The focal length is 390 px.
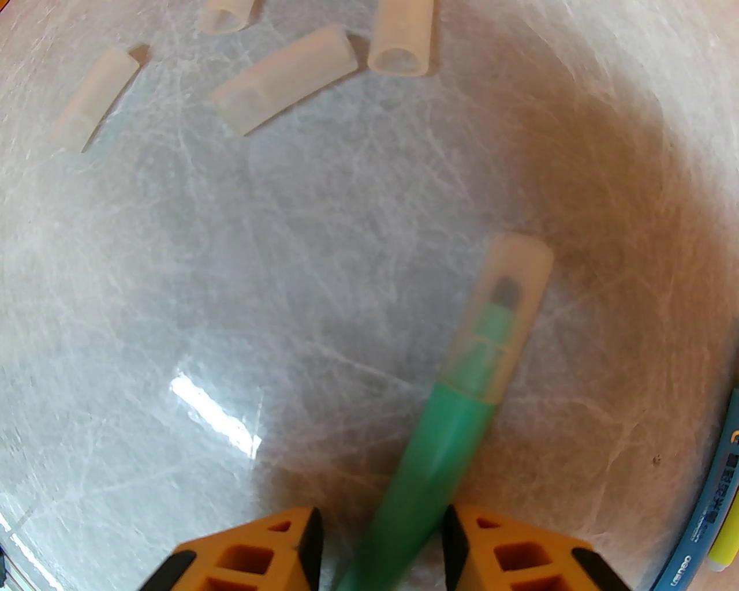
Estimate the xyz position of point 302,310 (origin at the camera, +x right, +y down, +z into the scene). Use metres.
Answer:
(-0.016, -0.002, 0.092)

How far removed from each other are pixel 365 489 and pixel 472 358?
4.3 centimetres

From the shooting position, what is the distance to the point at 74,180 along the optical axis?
0.299ft

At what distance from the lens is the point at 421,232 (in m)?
0.091

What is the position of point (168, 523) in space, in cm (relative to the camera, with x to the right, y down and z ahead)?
(-6.3, 6.4, 9.4)

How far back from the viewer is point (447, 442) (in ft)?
0.274

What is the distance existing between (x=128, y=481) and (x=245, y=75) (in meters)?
0.127

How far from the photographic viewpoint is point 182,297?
9.2cm

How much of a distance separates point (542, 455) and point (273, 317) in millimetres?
79

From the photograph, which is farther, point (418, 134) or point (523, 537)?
point (418, 134)

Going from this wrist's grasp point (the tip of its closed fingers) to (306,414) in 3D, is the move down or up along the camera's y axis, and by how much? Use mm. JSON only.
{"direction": "up", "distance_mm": 25}

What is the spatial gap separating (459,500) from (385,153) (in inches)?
3.59

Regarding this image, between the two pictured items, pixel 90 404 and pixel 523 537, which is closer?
pixel 523 537

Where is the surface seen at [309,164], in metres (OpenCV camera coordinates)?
(-0.016, -0.038, 0.091)

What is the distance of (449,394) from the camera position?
86 millimetres

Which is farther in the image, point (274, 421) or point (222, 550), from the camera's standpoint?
point (274, 421)

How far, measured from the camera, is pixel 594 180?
0.090 m

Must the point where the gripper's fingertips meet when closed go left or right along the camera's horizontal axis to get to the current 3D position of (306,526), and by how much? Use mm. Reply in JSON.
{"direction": "left", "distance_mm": 17}

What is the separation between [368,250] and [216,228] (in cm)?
3.9

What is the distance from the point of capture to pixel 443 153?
91 millimetres

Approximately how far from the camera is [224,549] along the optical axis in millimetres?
62

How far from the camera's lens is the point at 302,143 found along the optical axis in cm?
9.1

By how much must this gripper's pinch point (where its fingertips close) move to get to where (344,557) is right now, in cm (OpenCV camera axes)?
(-1.0, 1.9, 0.4)

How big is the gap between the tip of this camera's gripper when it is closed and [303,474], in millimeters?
22

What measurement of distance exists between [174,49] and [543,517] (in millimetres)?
187
